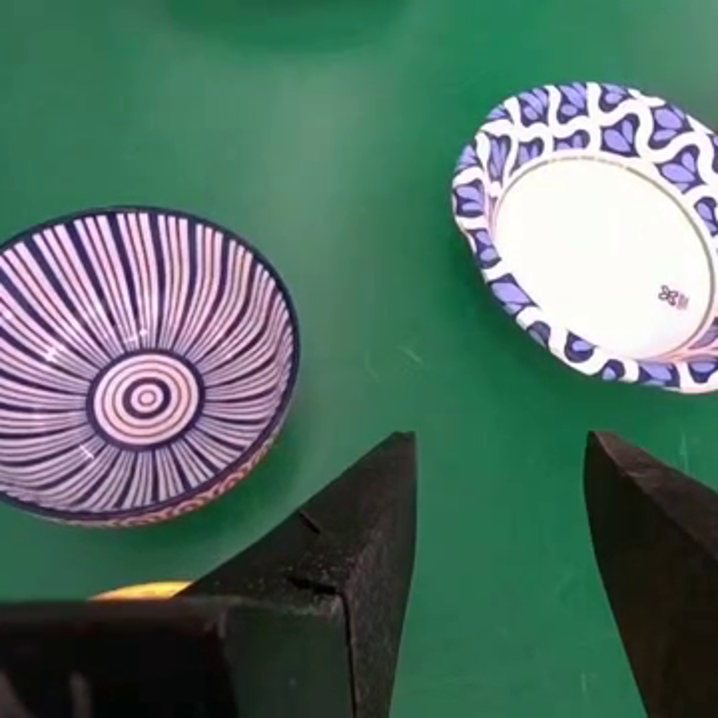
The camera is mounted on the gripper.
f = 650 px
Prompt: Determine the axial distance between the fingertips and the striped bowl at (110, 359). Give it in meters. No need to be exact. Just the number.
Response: 0.15

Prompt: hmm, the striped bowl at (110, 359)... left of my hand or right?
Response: left

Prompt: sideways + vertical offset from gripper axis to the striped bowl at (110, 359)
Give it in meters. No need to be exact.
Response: 0.15 left, 0.04 down

